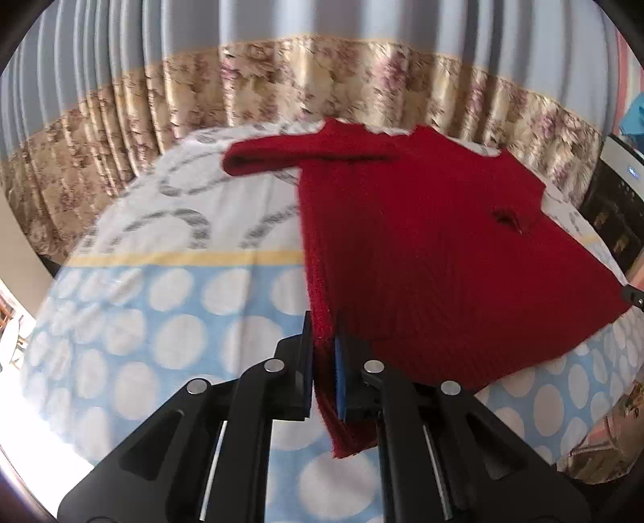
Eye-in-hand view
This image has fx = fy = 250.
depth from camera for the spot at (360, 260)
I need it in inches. 8.1
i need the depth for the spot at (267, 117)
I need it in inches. 28.4
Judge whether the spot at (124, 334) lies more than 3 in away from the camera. yes
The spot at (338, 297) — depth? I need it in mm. 171
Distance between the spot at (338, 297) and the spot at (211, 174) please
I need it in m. 0.312
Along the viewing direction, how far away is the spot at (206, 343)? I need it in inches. 6.5
